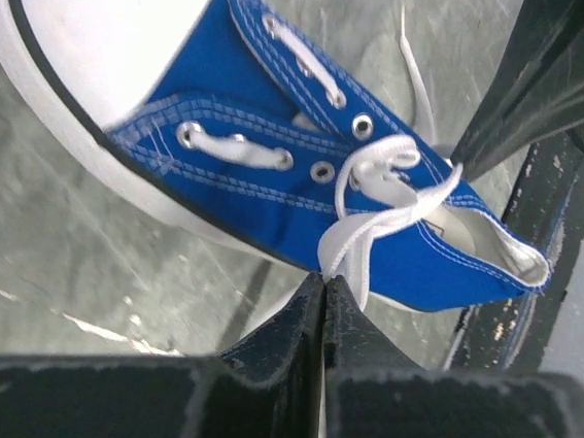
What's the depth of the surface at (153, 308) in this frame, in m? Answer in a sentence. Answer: The surface at (153, 308) sits 0.192 metres from the camera.
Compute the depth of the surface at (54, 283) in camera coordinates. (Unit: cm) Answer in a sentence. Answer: The surface at (54, 283) appears at a camera distance of 17.4 centimetres.
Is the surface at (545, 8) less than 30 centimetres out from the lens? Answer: Yes
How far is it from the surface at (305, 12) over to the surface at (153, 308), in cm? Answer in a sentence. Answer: The actual distance between the surface at (305, 12) and the surface at (153, 308) is close to 15.3 centimetres.
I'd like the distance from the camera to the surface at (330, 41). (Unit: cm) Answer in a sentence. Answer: The estimated depth of the surface at (330, 41) from the camera is 22.5 centimetres.
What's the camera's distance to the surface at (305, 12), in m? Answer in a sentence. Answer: The camera is separated from the surface at (305, 12) by 0.217 metres.
